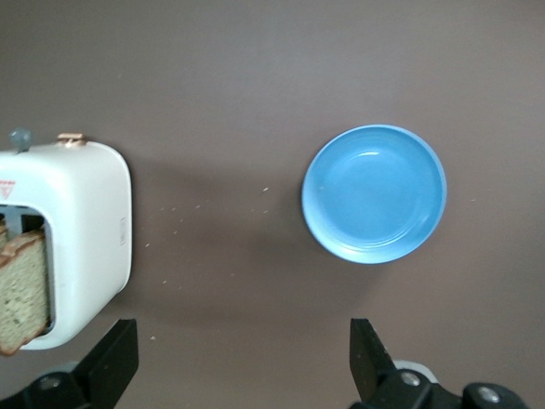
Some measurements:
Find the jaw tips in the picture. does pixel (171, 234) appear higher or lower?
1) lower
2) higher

2

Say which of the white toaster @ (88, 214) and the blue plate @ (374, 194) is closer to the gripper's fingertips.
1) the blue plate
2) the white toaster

2

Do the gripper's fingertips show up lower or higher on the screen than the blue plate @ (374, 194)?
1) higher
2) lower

2

